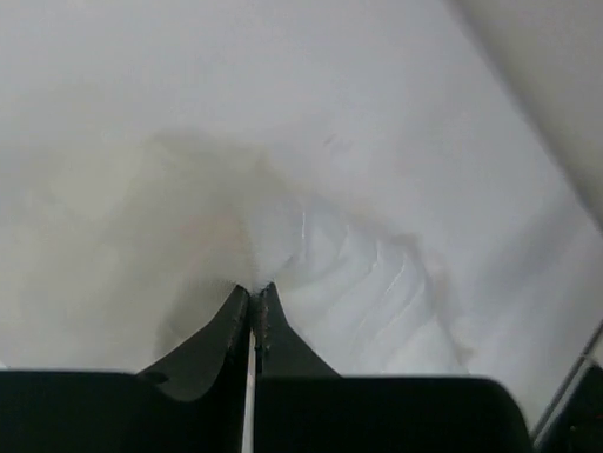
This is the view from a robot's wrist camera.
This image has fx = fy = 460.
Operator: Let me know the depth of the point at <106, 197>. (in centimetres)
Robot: about 37.7 centimeters
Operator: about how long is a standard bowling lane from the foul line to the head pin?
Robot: it's 60 feet, or about 18.3 metres.
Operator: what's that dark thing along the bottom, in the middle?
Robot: it's a pair of black gripper fingers with their pointed tips close together.
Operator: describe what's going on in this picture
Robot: a black two-fingered gripper reaches in from the bottom edge, with its tips at some crumpled, pale, thin material that looks like fabric or plastic. behind it is a plain whitish surface, with a greyer area off to the upper right. the whole picture is quite soft and blurry.
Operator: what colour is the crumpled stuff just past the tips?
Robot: white or very pale grey
